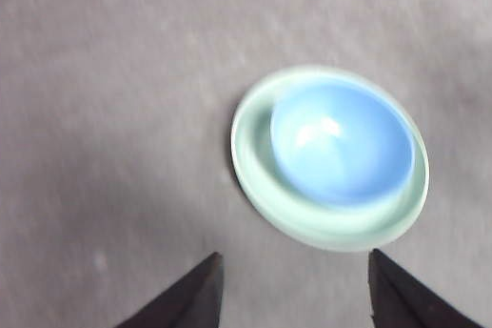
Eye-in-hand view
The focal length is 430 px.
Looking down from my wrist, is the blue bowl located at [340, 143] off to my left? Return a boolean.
False
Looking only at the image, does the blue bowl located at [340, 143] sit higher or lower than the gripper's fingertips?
Higher
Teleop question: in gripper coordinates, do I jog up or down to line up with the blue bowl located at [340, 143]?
down
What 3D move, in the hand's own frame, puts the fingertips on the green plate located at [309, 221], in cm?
1.0 to the right, 12.1 down and 24.7 forward
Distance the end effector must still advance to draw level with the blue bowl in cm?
32.3
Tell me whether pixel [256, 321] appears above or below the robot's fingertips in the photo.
Below
